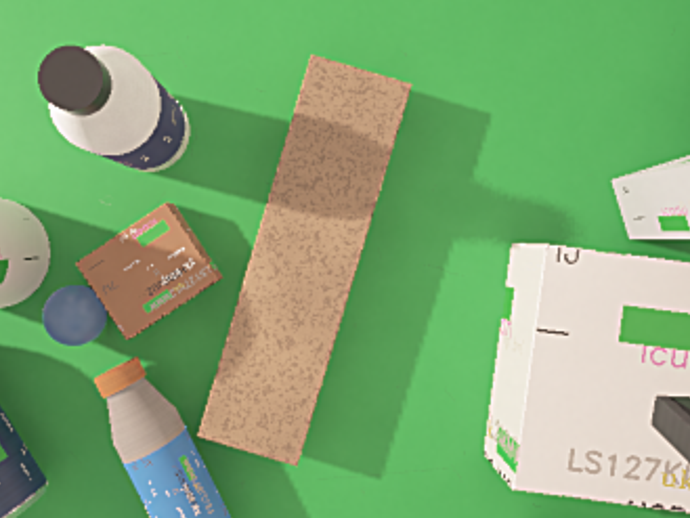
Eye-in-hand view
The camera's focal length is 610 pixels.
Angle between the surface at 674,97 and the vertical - 90 degrees
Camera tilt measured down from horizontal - 86 degrees
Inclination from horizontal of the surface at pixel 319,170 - 0 degrees
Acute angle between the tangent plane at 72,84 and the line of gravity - 90 degrees
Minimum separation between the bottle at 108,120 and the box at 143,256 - 0.025 m
